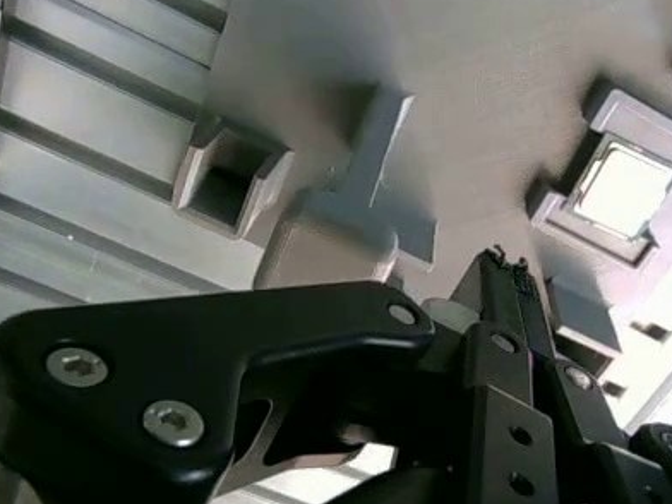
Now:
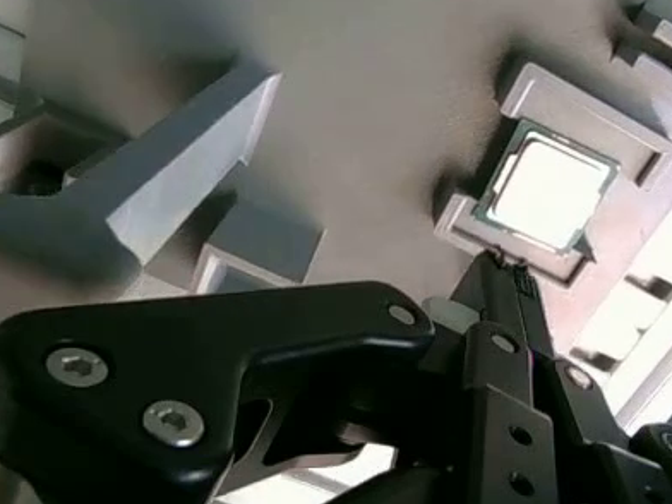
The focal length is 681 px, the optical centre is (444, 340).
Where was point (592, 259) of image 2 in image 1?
[656, 245]
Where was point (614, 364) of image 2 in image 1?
[665, 334]
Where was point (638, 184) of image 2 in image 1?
out of view
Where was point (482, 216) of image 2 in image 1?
[570, 210]
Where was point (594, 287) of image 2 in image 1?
[655, 268]
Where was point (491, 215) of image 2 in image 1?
[577, 209]
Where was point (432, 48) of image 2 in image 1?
[535, 77]
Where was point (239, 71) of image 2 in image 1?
[380, 94]
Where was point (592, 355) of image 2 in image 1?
[647, 327]
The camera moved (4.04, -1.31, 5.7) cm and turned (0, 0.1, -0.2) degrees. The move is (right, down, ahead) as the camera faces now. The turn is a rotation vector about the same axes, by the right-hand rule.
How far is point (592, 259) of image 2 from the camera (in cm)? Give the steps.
In image 1: (656, 245)
Lens distortion: small
Corrected for the turn = (656, 245) rotated by (0, -0.1, 0.2) degrees = (655, 246)
Disparity in x = 655 - 592 = 63 px
Pixels from centre = 655 - 444 = 211 px
Depth = (focal length × move right - pixels from centre × move ahead) / disparity = (681 × 4.04 - 211 × 5.7) / 63 = (2751.24 - 1202.7) / 63 = 1548.54 / 63 = 24.6 cm
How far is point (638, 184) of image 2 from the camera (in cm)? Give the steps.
In image 1: out of view, so can't triangulate
Depth ≈ 22.6 cm
